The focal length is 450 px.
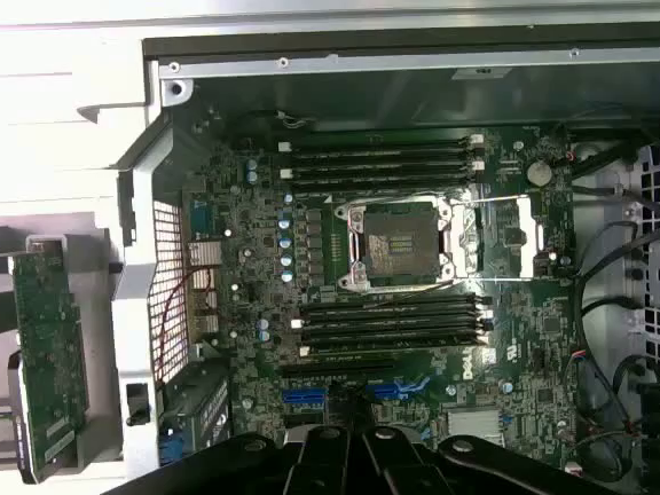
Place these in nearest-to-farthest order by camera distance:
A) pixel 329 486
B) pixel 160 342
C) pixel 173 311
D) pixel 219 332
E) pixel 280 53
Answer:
pixel 329 486
pixel 280 53
pixel 160 342
pixel 173 311
pixel 219 332

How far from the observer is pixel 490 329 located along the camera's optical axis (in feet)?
1.147

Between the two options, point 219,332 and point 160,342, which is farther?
point 219,332

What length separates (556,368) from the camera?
36.5 cm

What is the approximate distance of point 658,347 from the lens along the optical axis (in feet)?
1.190

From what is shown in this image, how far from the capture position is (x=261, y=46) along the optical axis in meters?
0.208

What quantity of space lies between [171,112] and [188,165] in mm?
60

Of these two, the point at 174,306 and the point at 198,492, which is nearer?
the point at 198,492

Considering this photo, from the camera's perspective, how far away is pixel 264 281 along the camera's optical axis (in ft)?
1.170

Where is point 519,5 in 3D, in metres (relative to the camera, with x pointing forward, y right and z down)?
(0.373, 0.156, -0.199)

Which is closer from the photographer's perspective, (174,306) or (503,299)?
(174,306)

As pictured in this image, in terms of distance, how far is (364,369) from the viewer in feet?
1.171

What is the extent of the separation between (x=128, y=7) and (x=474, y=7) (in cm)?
28.4

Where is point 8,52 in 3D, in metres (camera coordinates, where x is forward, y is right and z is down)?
(0.370, -0.264, -0.160)

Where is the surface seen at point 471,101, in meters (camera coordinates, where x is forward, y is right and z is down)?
(0.300, 0.093, -0.096)

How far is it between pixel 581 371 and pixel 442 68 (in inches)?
11.46

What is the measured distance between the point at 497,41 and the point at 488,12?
7.80 inches

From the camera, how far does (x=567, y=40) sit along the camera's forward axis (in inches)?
8.38

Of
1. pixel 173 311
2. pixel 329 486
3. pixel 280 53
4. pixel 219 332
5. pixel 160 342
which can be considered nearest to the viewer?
pixel 329 486

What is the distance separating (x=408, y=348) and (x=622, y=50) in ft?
0.783

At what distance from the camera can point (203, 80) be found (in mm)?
212

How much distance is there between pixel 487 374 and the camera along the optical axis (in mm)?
363
